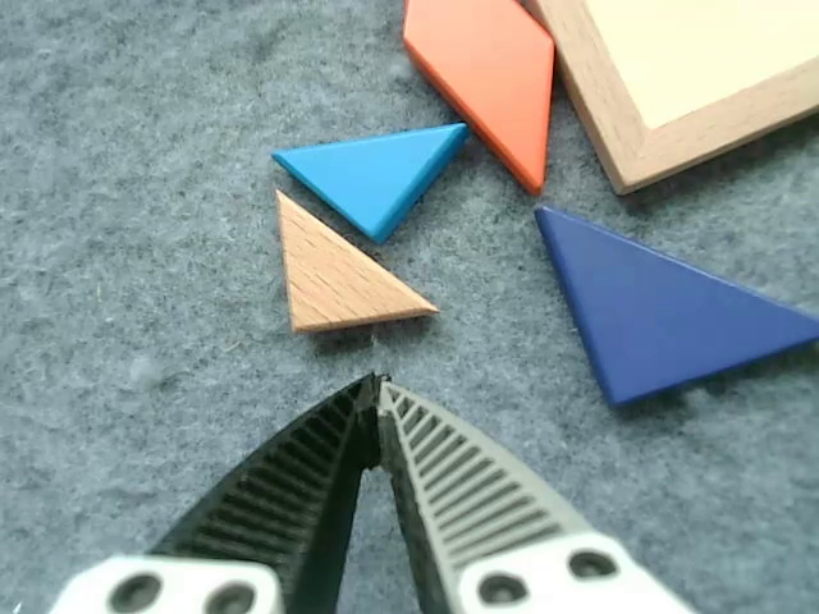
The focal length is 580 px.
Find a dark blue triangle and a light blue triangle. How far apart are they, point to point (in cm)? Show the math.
Dark blue triangle: pixel (663, 325), depth ~ 12.1 cm
Light blue triangle: pixel (371, 179), depth ~ 13.4 cm
Difference in the image plane ~ 7.0 cm
Depth difference = 13.4 - 12.1 = 1.3 cm
Straight-line distance = sqrt(difference in the image plane**2 + depth difference**2) = sqrt(7.0**2 + 1.3**2) = 7.1 cm
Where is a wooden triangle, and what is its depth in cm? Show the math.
Position in the image: (339, 288)
Edges: (298, 331), (357, 250)
Size in the image = sqrt((357 - 298)**2 + (331 - 250)**2) = 100 px
Physical size ~ 2.3 cm
Distance from the camera = focal length * physical size / size in the image = 580 * 2.3 / 100 = 13.3 cm
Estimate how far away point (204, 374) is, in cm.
14.6
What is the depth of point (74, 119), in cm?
15.9
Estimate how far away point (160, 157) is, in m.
0.154
